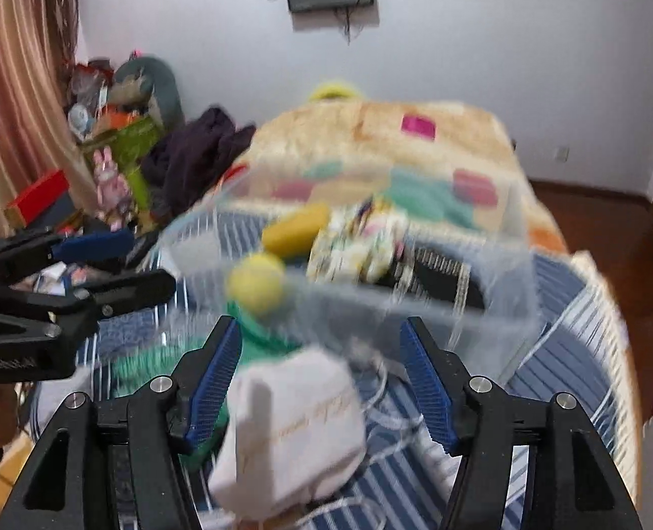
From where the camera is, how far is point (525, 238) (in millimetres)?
172

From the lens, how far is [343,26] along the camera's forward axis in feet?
3.75

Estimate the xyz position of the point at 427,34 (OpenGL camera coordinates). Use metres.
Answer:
(0.475, 1.053, -1.093)

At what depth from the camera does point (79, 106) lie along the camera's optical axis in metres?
1.29

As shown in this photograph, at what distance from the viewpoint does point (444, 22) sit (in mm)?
1034

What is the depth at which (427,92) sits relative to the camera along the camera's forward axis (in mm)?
1292

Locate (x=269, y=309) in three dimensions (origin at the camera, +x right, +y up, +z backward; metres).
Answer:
(-0.037, -0.029, -0.202)

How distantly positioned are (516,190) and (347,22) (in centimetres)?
140.1

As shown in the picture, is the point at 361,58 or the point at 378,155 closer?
the point at 378,155

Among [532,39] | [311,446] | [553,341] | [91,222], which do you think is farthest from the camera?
[532,39]

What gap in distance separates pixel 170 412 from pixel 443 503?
15.3 cm

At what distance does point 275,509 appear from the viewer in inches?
4.27

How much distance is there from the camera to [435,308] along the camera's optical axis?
14.4cm

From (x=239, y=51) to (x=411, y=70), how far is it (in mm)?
877

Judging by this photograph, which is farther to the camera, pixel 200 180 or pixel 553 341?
pixel 200 180

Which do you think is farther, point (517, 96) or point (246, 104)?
point (246, 104)

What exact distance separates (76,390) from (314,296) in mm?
232

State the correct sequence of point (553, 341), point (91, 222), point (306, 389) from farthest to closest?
point (91, 222) > point (553, 341) > point (306, 389)

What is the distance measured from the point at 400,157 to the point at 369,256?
456 millimetres

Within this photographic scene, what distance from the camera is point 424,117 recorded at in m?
0.70

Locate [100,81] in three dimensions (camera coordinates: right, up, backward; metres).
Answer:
(-1.373, 1.095, -1.271)

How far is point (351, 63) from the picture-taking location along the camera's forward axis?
127.2cm

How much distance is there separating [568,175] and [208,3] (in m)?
2.22
